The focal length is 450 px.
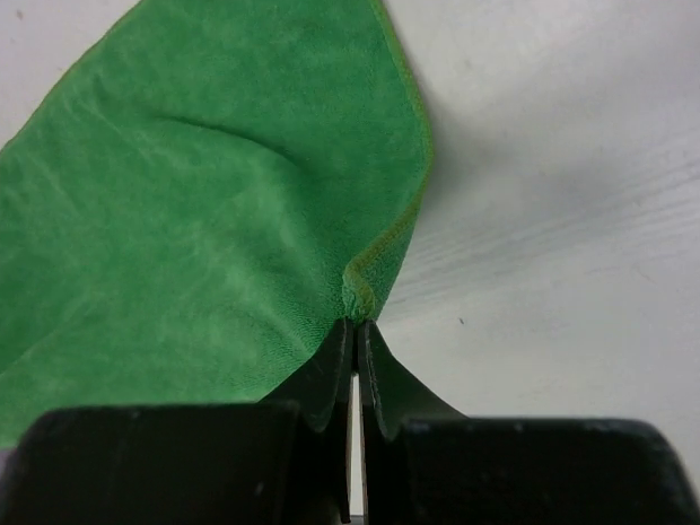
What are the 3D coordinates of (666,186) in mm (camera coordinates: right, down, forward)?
(151, -36, 207)

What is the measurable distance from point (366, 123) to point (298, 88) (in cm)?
4.5

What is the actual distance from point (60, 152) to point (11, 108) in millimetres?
90

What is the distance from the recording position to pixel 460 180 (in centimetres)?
24.9

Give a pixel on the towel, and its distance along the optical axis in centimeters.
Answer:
(204,221), 31.0 centimeters

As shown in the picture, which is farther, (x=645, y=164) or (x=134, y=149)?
(x=134, y=149)

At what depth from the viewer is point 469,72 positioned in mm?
227

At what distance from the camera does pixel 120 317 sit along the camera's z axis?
0.377 m

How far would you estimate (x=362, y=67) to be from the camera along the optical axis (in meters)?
0.241

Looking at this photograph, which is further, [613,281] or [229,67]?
[229,67]

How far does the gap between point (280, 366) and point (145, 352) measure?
14.9 centimetres

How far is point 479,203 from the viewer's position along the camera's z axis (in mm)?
249

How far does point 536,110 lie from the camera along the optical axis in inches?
8.63

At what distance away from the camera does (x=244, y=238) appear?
29.1 centimetres

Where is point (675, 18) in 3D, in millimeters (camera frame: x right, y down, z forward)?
(137, -103, 184)

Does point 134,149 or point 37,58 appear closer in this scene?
point 134,149

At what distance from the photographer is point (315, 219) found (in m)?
0.263

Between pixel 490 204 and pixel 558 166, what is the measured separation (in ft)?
0.130
